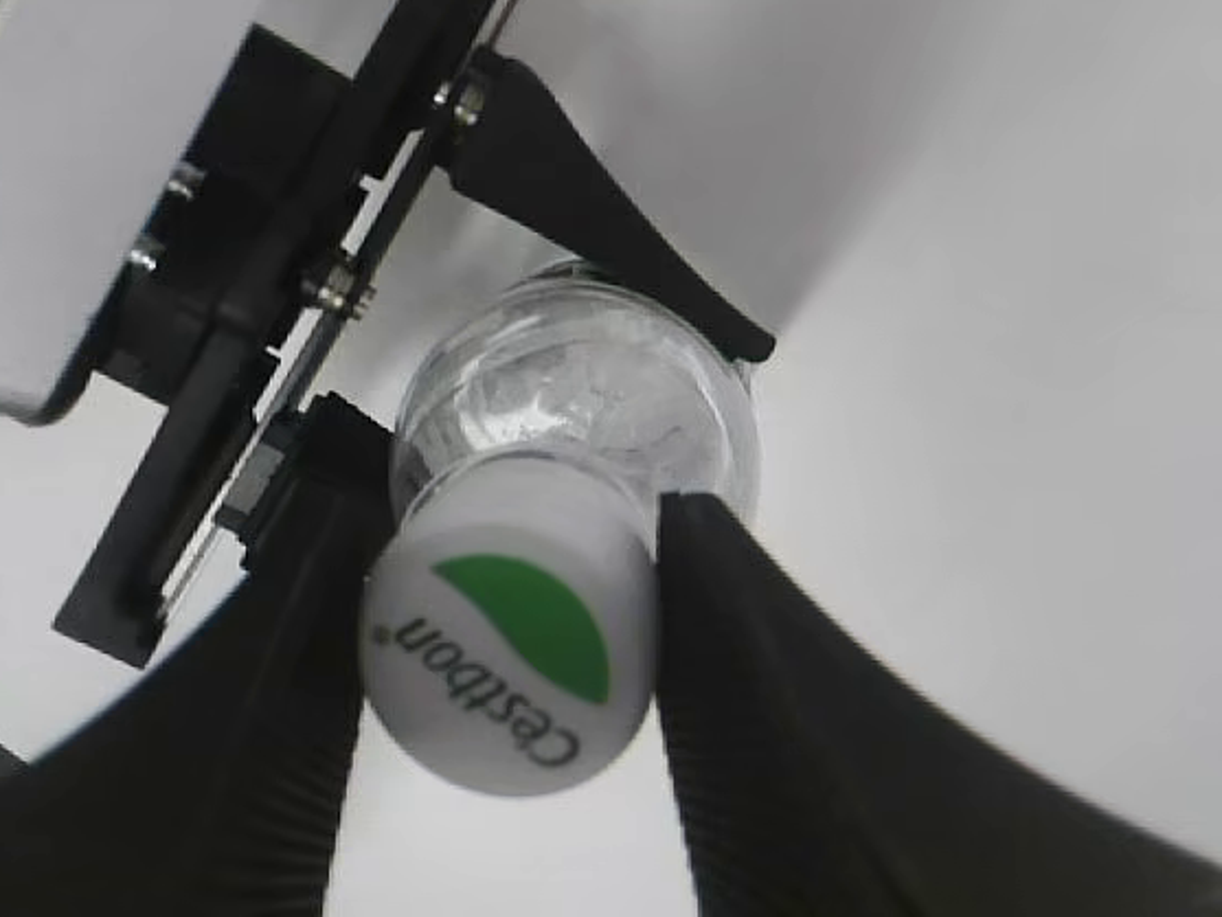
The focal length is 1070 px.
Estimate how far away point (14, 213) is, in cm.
10.6
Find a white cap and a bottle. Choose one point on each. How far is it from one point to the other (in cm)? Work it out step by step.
White cap: pixel (507, 641), depth ≈ 10.6 cm
Bottle: pixel (575, 402), depth ≈ 15.7 cm
Difference in the image plane ≈ 2.3 cm
Depth difference = 15.7 − 10.6 = 5.1 cm
Total distance = √(difference in the image plane² + depth difference²) = √(2.3² + 5.1²) = 5.6 cm
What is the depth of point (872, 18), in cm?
26.5
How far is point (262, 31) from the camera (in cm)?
17.0
